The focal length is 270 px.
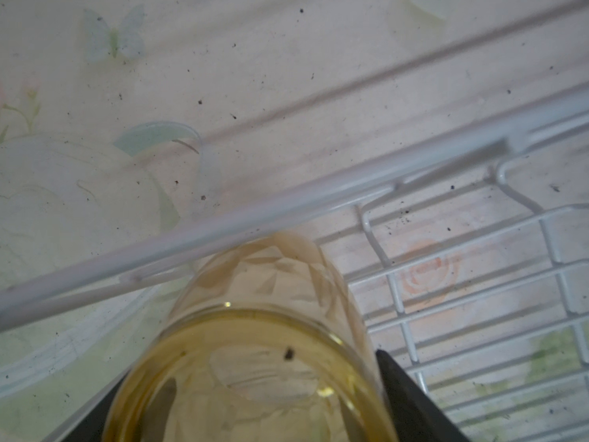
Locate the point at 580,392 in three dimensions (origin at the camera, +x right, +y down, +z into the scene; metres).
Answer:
(0.167, 0.095, 0.180)

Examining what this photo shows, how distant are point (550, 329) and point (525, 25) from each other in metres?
0.17

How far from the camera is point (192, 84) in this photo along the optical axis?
0.521ft

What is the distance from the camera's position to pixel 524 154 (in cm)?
17.2

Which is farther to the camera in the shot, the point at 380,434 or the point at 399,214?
the point at 399,214

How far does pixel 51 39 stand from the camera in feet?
0.50

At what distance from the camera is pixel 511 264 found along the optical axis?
6.87 inches

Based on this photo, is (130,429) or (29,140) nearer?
(130,429)

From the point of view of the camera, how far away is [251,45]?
0.525 feet

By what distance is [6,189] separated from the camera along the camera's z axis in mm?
154

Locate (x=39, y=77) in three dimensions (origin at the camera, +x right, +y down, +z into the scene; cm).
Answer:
(-16.5, -8.7, 15.3)

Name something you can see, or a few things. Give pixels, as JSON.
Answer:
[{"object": "amber tumbler", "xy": [252, 379]}]

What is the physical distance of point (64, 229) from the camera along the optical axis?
0.16 metres

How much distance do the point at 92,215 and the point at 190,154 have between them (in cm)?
7.5

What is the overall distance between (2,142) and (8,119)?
15 millimetres

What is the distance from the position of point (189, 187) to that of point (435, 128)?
0.504ft

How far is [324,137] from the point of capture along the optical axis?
0.17 m
